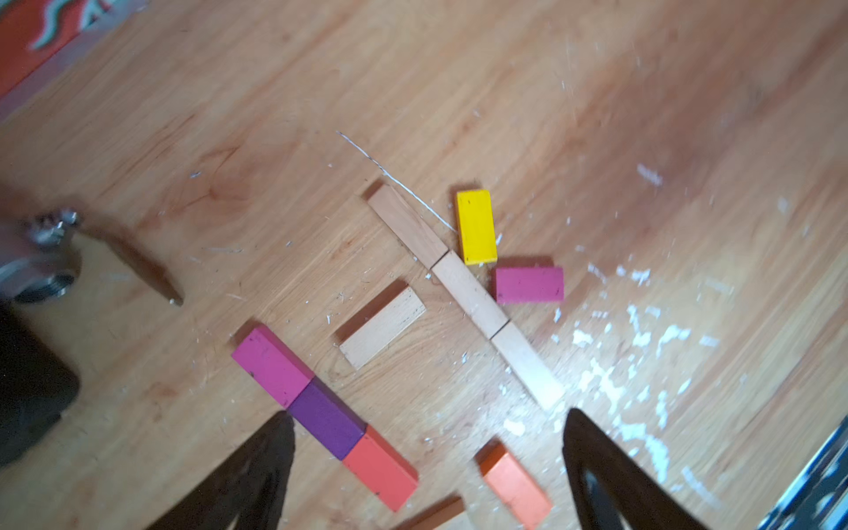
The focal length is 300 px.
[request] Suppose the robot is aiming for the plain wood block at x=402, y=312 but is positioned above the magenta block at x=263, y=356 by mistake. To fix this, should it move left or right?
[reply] right
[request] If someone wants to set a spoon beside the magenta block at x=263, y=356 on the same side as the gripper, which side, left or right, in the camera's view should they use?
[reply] right
